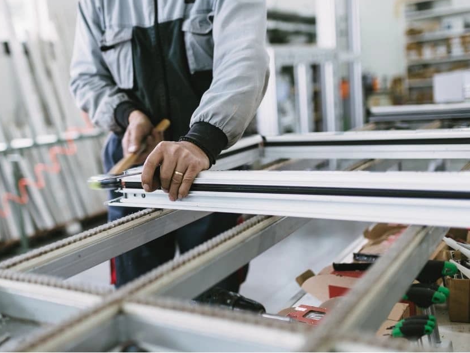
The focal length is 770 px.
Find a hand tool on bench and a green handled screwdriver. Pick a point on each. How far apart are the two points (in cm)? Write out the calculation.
Hand tool on bench: pixel (236, 303), depth: about 191.7 cm
Green handled screwdriver: pixel (424, 297), depth: about 192.7 cm
Gap in the image plane: about 47.1 cm
Depth gap = 192.7 - 191.7 = 1.0 cm
Total distance = sqrt(gap in the image plane^2 + depth gap^2) = sqrt(47.1^2 + 1.0^2) = 47.1 cm
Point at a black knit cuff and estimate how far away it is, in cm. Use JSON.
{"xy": [207, 139], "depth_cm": 195.6}
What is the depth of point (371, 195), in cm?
163.6
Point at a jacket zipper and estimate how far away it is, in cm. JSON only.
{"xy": [159, 49], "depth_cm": 237.5}
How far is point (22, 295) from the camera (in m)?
1.492
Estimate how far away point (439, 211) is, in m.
1.591
